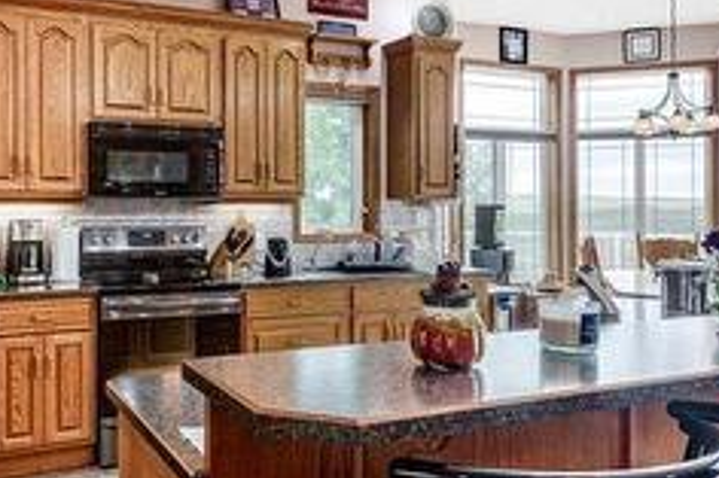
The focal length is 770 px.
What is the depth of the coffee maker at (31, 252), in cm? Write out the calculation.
Opposite edges: (28, 219), (28, 286)
Physical span ≈ 35.4 cm
Span in pixels = 286 − 219 = 67 px
Depth = focal length × physical span ÷ span in pixels = 770 × 35.4 ÷ 67 = 406.8 cm
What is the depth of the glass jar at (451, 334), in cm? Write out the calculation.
Opposite edges: (408, 337), (485, 337)
Physical span ≈ 13.9 cm
Span in pixels = 485 − 408 = 77 px
Depth = focal length × physical span ÷ span in pixels = 770 × 13.9 ÷ 77 = 139.0 cm
